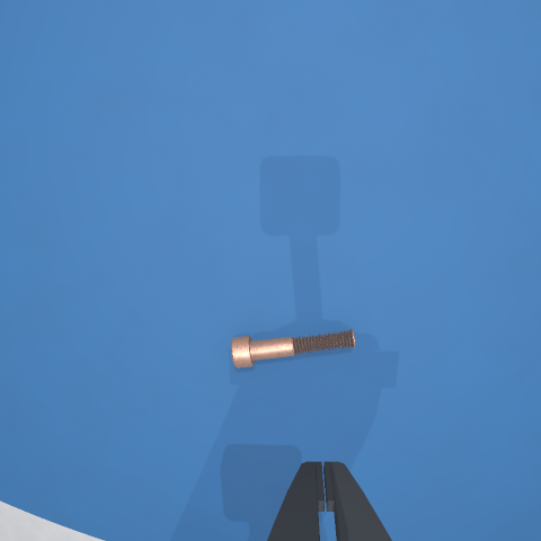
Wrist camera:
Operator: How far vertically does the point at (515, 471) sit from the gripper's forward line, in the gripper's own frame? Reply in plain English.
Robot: Should be 11.5 cm down.
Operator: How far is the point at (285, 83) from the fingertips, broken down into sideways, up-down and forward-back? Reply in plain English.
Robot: You'd move 1.5 cm left, 15.0 cm up and 14.2 cm forward.
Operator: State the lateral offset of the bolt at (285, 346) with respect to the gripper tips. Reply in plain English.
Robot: It's 1.6 cm left.
